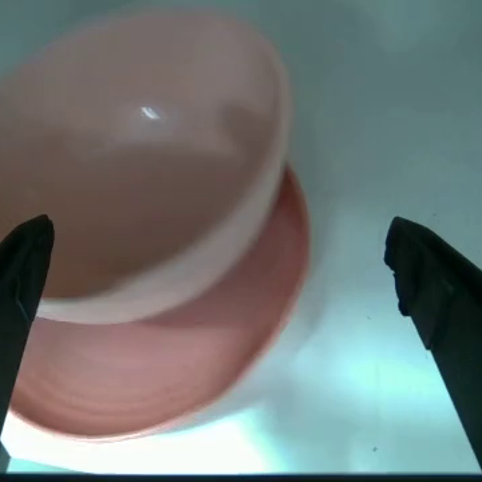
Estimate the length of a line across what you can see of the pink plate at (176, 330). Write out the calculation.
True size ≈ 12.8 cm
Opposite edges: (26, 419), (308, 252)
Size in the image = √((308 − 26)² + (419 − 252)²) = 328 px
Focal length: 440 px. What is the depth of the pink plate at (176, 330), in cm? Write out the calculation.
Depth = focal length × true size ÷ size in the image = 440 × 12.8 ÷ 328 = 17.2 cm
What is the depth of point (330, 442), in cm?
14.5
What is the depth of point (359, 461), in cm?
14.0
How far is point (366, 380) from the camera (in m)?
0.150
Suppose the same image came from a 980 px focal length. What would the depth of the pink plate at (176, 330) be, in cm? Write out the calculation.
Depth = focal length × true size ÷ size in the image = 980 × 12.8 ÷ 328 = 38.2 cm
